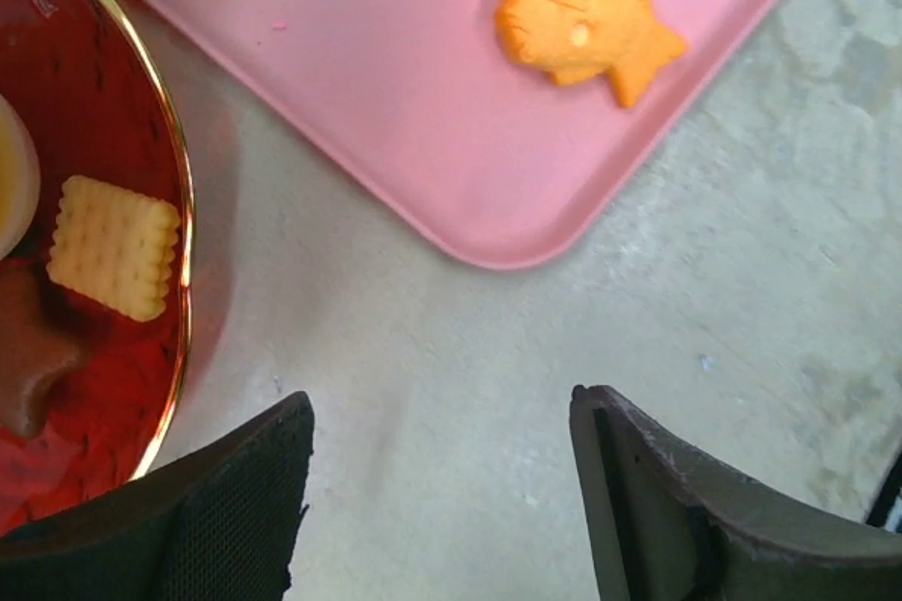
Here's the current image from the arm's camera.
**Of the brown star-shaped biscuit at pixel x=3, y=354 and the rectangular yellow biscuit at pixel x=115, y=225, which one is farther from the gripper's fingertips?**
The brown star-shaped biscuit

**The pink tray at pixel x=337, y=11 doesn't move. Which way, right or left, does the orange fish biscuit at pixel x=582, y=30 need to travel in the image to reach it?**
Left

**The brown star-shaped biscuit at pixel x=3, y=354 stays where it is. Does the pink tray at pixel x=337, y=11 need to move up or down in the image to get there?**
Down

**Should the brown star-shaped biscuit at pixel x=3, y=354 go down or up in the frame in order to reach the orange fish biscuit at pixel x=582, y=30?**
Up

